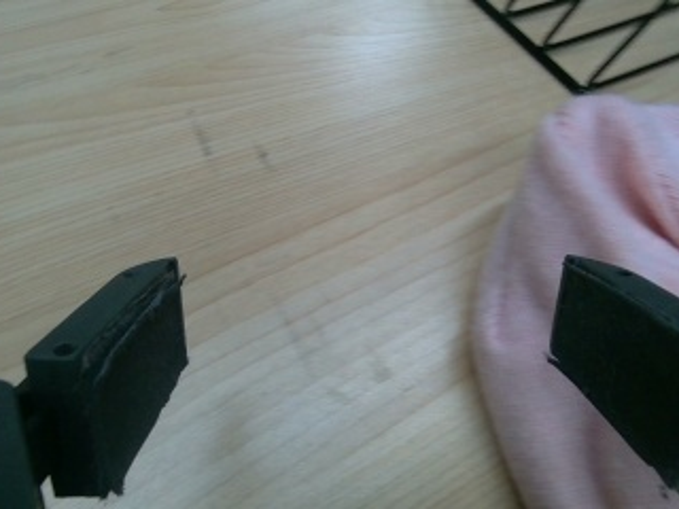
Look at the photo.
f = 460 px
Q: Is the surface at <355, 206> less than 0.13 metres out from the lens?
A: no
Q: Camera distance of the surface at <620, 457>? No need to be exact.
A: roughly 0.11 metres
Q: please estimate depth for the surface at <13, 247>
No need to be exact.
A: roughly 0.16 metres
